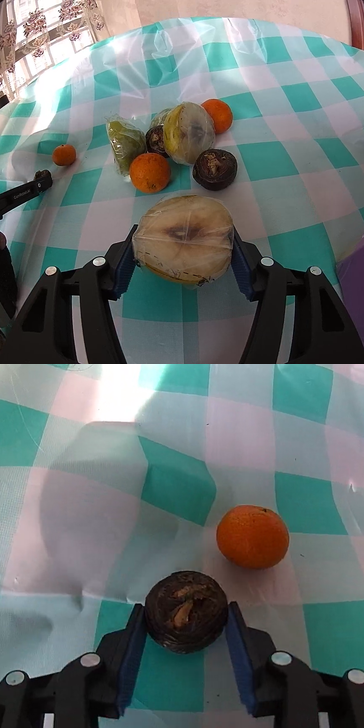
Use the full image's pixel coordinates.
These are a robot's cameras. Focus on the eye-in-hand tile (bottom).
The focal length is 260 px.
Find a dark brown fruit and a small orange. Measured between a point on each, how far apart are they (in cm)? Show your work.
Dark brown fruit: at (186, 614), depth ≈ 10.9 cm
Small orange: at (252, 537), depth ≈ 13.7 cm
Offset in the image plane ≈ 4.9 cm
Depth offset = 13.7 - 10.9 = 2.8 cm
Distance = √(offset in the image plane² + depth offset²) = √(4.9² + 2.8²) = 5.6 cm
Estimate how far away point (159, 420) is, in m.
0.161
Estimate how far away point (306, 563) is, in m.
0.158
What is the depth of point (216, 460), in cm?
17.4
